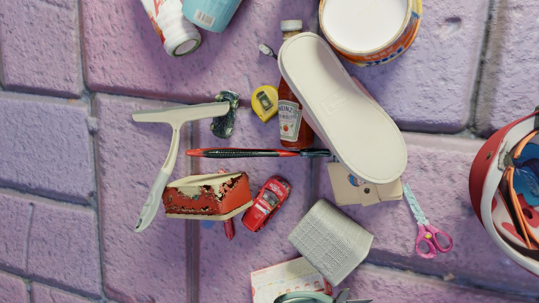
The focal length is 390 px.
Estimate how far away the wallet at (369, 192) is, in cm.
65.6
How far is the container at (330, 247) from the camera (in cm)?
66.7
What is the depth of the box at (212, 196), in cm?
70.8
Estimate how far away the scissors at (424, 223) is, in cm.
64.2
